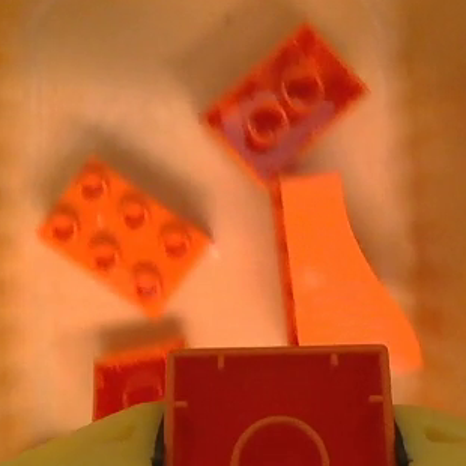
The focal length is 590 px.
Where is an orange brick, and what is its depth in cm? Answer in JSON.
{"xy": [107, 227], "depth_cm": 18.8}
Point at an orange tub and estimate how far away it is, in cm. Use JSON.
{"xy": [63, 6], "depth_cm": 20.3}
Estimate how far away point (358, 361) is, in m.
0.08
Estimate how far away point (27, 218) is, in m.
0.20
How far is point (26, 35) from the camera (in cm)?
19.9
